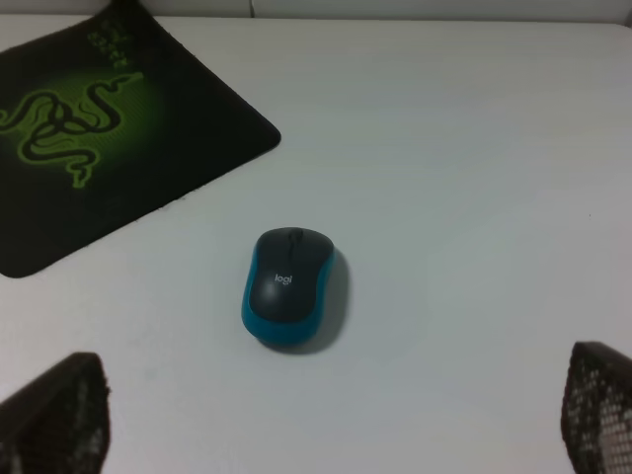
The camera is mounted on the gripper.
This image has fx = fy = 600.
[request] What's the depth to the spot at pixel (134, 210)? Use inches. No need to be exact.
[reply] around 19 in
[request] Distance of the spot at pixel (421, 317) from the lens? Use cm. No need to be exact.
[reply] around 42 cm
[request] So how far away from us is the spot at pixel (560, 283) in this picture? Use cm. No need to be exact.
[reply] around 44 cm
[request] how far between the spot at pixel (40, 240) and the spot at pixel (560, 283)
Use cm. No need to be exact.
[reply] around 39 cm
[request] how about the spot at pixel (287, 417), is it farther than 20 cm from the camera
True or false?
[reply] true
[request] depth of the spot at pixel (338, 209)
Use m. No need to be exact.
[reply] around 0.48 m
